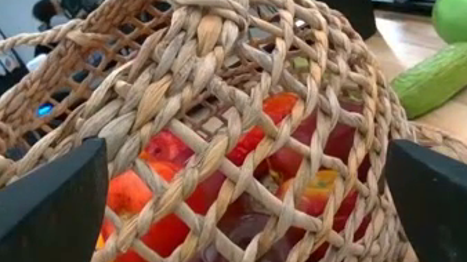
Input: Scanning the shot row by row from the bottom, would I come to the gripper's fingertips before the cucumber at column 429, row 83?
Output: Yes
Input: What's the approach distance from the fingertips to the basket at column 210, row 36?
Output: 0.067 meters
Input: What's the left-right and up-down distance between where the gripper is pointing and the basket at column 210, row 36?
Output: Left 0.011 meters / up 0.011 meters
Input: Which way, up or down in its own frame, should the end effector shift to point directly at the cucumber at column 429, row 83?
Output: Down
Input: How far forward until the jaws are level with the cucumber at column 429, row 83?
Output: 0.311 meters
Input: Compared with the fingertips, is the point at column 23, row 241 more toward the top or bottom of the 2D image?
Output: Bottom
